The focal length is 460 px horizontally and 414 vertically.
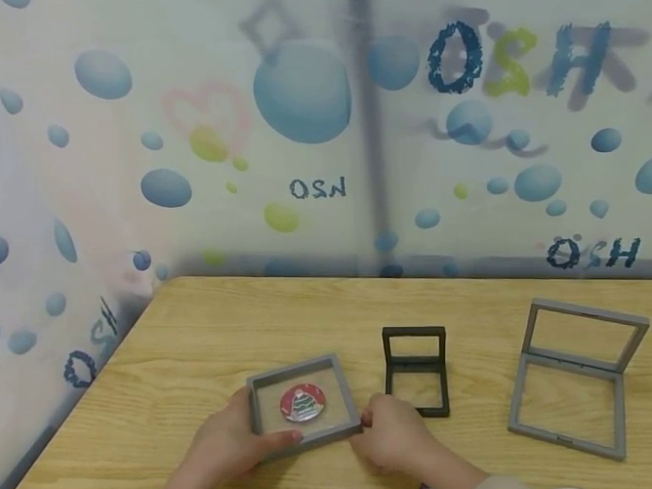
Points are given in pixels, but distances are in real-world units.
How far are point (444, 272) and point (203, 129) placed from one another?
414mm

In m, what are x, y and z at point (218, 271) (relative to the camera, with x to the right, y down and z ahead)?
(-0.175, 0.049, 0.784)

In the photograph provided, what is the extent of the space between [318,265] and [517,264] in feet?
1.015

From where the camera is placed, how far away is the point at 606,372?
498 mm

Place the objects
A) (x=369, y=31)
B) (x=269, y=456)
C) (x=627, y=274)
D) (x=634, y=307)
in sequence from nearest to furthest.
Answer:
(x=269, y=456) < (x=369, y=31) < (x=634, y=307) < (x=627, y=274)

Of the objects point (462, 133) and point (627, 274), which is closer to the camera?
point (462, 133)

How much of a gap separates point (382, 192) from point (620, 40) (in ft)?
1.093

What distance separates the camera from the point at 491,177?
1.955 feet

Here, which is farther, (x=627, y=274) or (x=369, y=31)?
(x=627, y=274)

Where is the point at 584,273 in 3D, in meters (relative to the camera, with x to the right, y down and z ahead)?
(0.383, 0.049, 0.655)

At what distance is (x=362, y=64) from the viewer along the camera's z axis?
1.716ft

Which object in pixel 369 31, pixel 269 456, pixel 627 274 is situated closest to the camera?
pixel 269 456

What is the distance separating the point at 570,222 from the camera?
2.026 feet

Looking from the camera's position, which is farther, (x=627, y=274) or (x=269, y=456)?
(x=627, y=274)

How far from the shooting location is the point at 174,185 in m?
0.672

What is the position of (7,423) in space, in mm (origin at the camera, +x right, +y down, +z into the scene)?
(-312, 196, 492)

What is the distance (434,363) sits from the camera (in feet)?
1.765

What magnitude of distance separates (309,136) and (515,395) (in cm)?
41.8

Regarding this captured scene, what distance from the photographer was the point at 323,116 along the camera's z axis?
57.1cm

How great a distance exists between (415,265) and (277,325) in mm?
236

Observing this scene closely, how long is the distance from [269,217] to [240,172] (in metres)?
0.086

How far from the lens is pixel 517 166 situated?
22.72 inches

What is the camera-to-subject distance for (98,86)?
0.583 m
